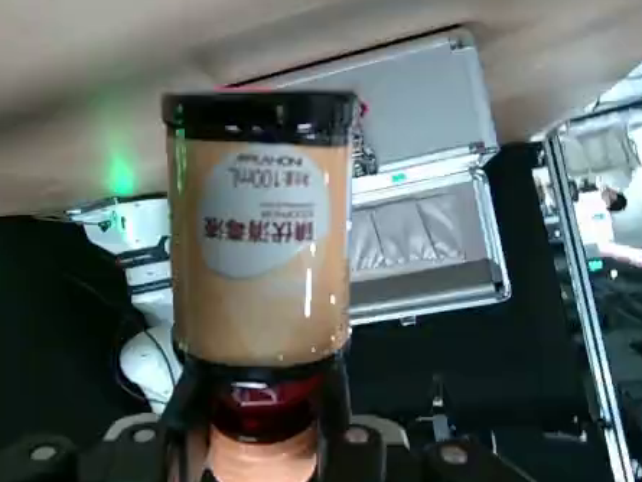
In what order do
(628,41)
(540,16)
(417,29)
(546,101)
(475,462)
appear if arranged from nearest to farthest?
1. (475,462)
2. (417,29)
3. (540,16)
4. (628,41)
5. (546,101)

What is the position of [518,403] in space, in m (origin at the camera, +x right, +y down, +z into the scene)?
(0.576, 0.473, 1.688)

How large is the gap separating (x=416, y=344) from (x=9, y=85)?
4.850 ft

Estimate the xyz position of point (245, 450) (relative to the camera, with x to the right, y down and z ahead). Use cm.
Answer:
(-1.7, 4.8, 12.9)

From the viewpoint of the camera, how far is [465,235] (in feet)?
2.276

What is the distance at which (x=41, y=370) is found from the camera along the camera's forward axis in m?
1.059

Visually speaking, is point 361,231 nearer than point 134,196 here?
Yes

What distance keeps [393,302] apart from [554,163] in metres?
1.205

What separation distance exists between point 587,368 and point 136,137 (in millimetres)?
1468

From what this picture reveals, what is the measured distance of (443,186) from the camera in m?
0.691

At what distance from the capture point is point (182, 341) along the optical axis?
0.410 feet

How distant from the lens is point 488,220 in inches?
26.99

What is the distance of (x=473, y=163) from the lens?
1.937 feet

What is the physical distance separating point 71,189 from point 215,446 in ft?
3.006

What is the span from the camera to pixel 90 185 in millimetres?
935

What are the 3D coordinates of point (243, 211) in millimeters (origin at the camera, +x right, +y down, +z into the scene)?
(-16, -6, 113)

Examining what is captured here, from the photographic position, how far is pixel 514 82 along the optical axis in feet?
2.650

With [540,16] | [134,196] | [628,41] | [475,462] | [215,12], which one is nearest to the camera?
[475,462]

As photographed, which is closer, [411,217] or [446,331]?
[411,217]

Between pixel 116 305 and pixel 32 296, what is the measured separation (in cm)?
18.6

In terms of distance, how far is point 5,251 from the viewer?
105.4 centimetres

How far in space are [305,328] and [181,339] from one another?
29mm

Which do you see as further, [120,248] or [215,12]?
[120,248]
